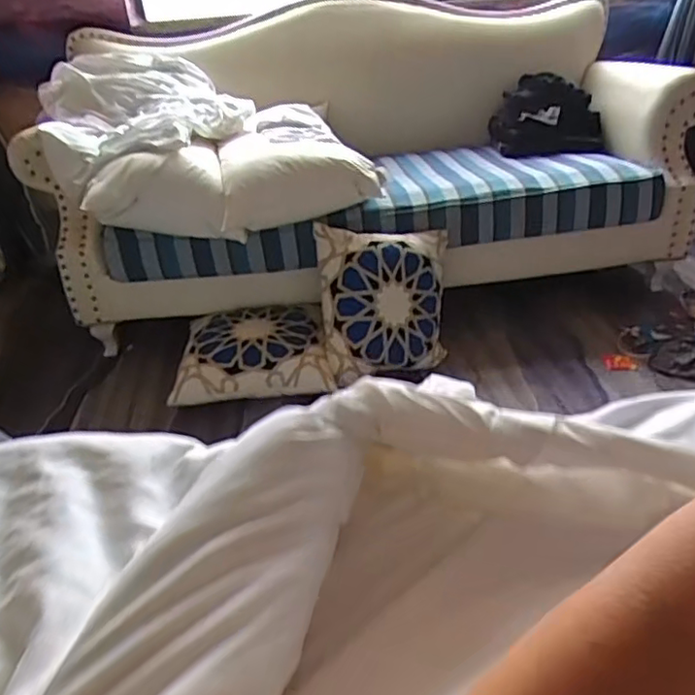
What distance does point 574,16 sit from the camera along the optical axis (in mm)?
2282

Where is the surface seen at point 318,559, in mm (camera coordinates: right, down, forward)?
(-19, 138, 401)

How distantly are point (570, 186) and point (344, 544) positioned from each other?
1.437 m

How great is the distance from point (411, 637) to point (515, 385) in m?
1.202

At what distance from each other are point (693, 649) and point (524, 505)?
12.82 inches

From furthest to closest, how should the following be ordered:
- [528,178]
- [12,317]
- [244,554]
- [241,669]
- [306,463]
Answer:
[12,317]
[528,178]
[306,463]
[244,554]
[241,669]

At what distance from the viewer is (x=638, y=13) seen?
2342mm

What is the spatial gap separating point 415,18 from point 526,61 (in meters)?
0.526

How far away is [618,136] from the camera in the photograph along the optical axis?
77.51 inches

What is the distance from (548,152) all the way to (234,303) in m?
1.108

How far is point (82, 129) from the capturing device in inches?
73.05

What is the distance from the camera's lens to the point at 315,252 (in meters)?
1.622

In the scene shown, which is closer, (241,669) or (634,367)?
(241,669)

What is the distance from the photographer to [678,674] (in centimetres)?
17.1

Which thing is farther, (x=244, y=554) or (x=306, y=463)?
(x=306, y=463)

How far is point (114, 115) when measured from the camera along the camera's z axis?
6.185 ft

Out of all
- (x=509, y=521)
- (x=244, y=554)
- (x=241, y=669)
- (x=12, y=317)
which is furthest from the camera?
(x=12, y=317)

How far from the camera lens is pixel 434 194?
66.63 inches

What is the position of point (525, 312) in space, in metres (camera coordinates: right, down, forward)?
(0.522, -0.104, 1.810)

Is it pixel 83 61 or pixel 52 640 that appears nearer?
pixel 52 640

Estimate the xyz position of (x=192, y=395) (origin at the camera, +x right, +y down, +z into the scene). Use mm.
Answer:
(-380, 118, 1515)

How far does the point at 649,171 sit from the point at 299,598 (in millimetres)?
1724

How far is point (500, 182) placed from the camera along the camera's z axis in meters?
1.715
